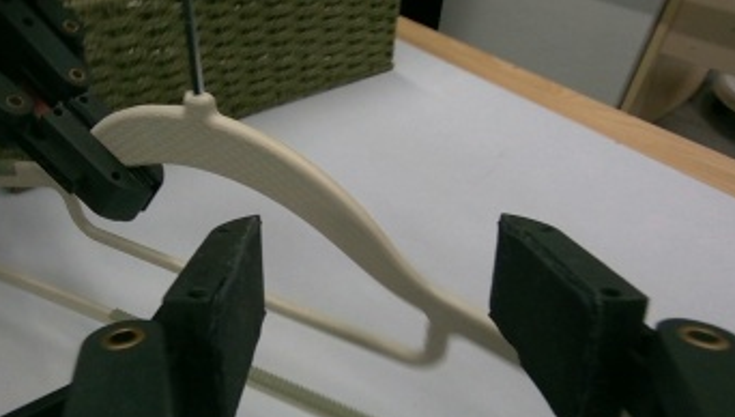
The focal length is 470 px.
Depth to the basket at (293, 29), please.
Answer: 40.4 cm
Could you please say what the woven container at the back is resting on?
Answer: The woven container is resting on the white surface.
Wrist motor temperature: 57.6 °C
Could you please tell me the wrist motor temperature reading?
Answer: 57.6 °C
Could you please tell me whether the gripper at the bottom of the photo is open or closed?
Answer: It is open.
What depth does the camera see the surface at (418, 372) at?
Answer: 23.7 cm
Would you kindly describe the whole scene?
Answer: A dark gripper is in the foreground, facing a cream hanger above a white surface with a wooden edge. Part of another dark robotic arm is at the upper left, by the hanger. A green woven basket stands in the background.
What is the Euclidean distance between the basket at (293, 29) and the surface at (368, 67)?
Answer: 10.0 cm
